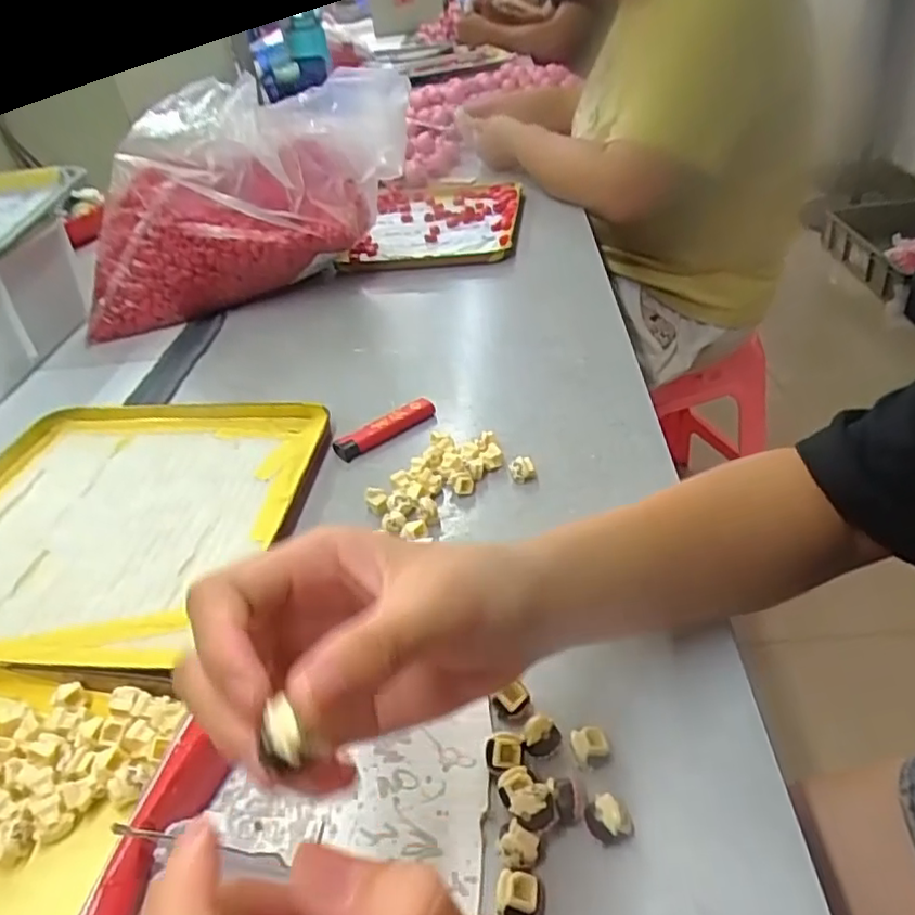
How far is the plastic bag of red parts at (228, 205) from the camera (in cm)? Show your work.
Opposite edges: (88, 337), (405, 78)
True span ≈ 40.9 cm
Span in pixels = √((405 − 88)² + (337 − 78)²) = 409 px
Focal length ≈ 690 px
Distance from the camera = focal length × true span / span in pixels = 690 × 40.9 / 409 = 69.0 cm
